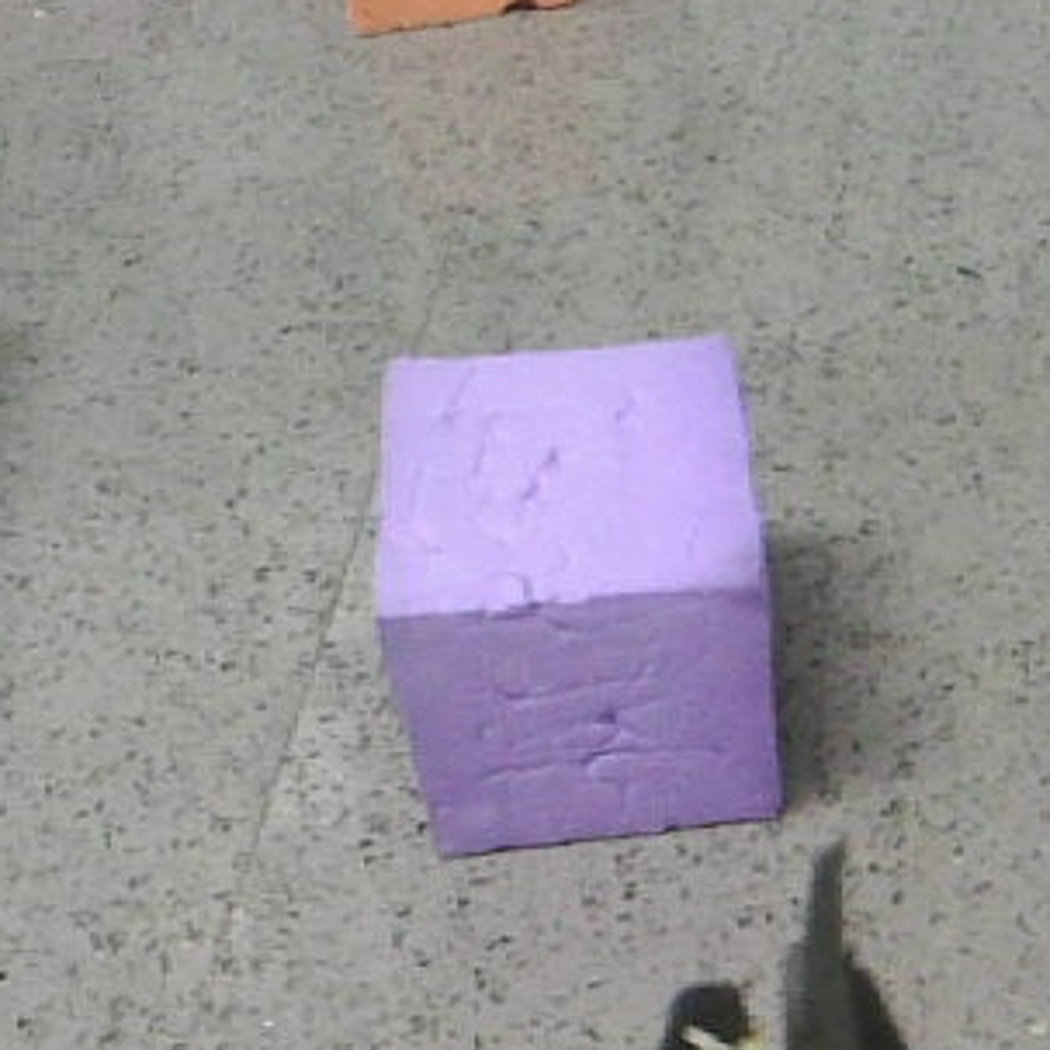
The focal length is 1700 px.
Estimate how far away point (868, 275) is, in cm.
39.6
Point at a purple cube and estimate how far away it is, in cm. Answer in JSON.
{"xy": [570, 570], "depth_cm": 25.2}
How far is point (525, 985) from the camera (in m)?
0.272
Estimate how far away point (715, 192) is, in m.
0.422
